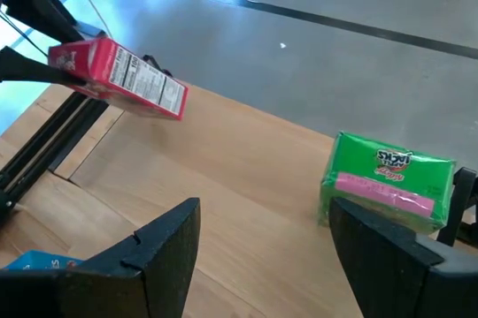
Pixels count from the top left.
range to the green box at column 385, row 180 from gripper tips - 9.9 centimetres
